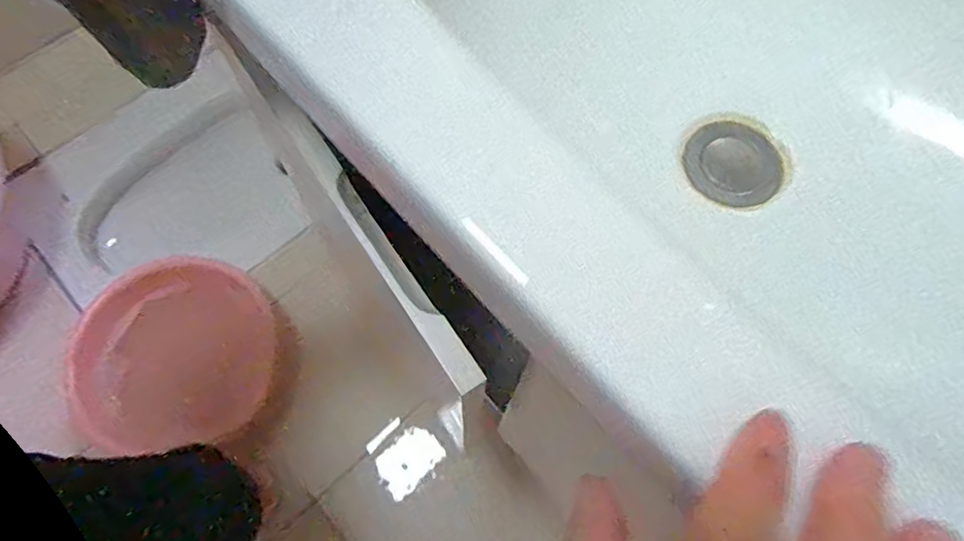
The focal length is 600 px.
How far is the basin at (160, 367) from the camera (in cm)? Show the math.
Opposite edges: (66, 355), (278, 355)
Real size: about 33.0 cm
Size in pixels = 278 - 66 = 212 px
Distance from the camera = focal length * real size / size in pixels = 600 * 33.0 / 212 = 93.4 cm
